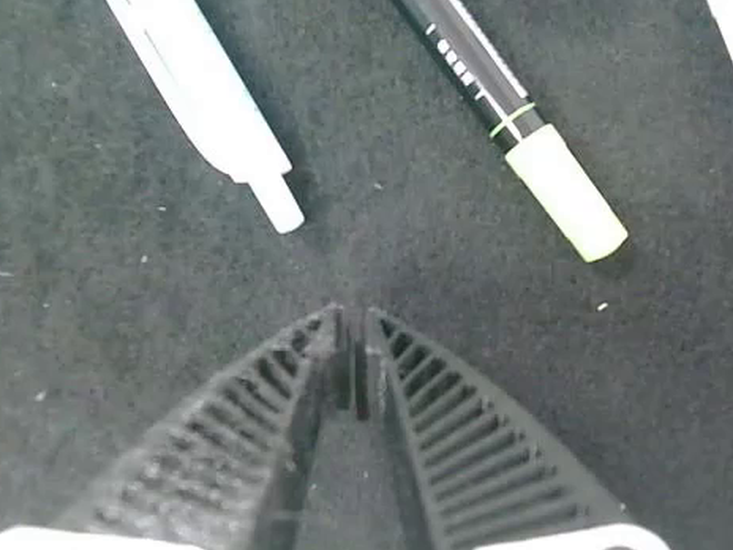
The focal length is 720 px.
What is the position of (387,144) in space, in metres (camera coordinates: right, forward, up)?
(0.004, 0.141, 0.026)

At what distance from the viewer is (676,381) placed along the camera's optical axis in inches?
5.35

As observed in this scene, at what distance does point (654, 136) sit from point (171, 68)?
0.314 feet

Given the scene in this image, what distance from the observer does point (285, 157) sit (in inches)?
5.61

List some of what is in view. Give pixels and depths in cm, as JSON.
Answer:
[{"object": "white pen", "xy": [185, 33], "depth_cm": 14.0}, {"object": "black pen", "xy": [477, 62], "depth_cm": 13.3}]

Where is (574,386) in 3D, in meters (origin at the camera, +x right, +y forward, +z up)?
(0.040, 0.138, -0.021)

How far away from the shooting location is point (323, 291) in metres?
0.143

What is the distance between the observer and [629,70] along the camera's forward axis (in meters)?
0.135

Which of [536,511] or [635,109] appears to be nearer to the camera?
[536,511]

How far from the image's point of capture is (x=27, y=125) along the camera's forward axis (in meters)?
0.148

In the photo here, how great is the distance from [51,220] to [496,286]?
91 mm

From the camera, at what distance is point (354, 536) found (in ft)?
0.472

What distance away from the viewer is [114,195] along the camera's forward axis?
14.7 cm

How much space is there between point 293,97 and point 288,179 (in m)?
0.016

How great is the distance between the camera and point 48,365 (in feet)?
0.488

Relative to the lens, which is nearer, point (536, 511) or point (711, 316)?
point (536, 511)

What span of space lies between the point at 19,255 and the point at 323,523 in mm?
81
